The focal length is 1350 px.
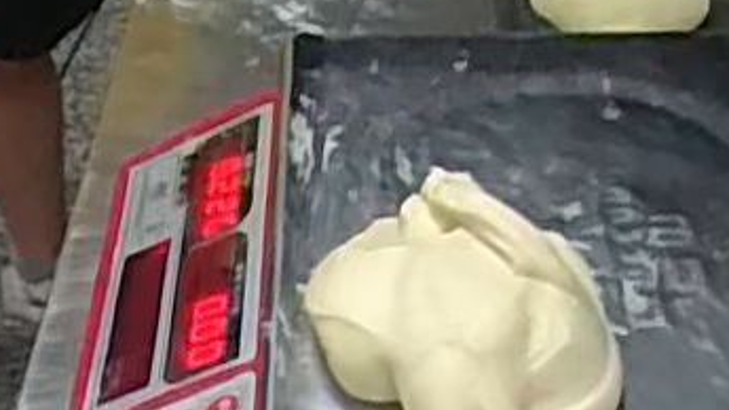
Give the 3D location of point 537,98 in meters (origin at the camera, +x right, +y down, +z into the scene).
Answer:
(0.072, -0.044, 0.563)

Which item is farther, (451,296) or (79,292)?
(79,292)

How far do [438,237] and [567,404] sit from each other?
69mm

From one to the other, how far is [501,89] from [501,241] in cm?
15.8

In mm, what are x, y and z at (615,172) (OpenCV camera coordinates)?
(97, -13, 523)

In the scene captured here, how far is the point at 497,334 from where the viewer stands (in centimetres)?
39.9

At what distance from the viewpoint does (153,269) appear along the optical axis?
0.570 m

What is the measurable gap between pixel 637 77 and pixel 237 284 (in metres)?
0.194

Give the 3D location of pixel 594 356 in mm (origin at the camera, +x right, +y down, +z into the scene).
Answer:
(70, 46, 411)

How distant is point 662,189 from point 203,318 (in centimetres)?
18.2

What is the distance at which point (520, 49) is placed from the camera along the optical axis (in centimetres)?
59.6

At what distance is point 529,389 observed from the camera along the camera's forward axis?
39.9 centimetres

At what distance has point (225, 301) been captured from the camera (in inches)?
20.27

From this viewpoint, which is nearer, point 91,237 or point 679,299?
point 679,299

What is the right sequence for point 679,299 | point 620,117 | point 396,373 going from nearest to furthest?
point 396,373
point 679,299
point 620,117

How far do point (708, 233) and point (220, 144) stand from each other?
0.221 metres

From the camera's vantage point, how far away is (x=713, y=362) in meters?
0.445

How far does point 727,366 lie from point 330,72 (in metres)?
0.210

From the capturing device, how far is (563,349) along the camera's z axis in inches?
15.89

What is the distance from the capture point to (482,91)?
56.4cm

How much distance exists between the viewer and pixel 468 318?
40.0cm

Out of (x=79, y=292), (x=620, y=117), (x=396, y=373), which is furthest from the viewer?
(x=79, y=292)

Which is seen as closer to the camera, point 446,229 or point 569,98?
point 446,229
